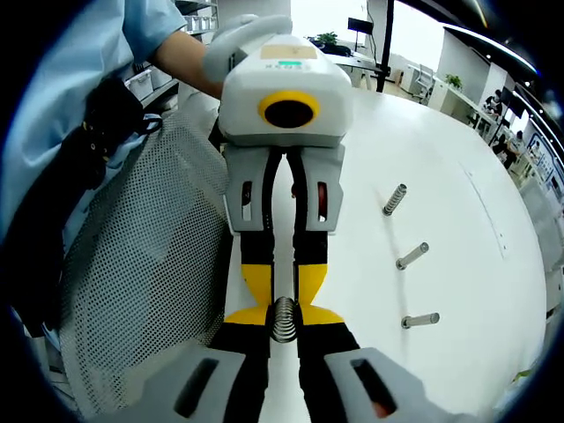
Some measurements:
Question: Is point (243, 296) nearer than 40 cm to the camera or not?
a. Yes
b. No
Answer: a

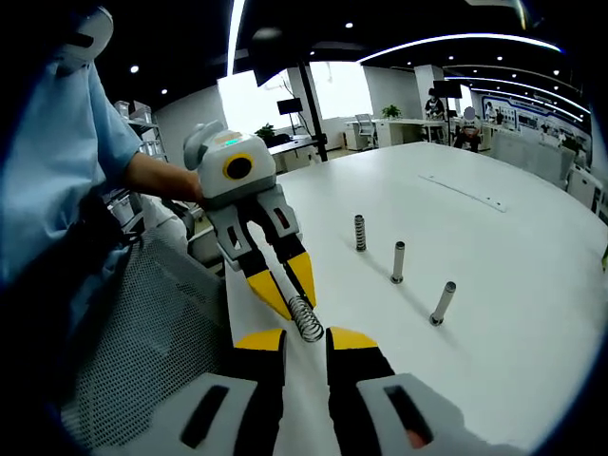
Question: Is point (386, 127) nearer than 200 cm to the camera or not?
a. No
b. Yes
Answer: a

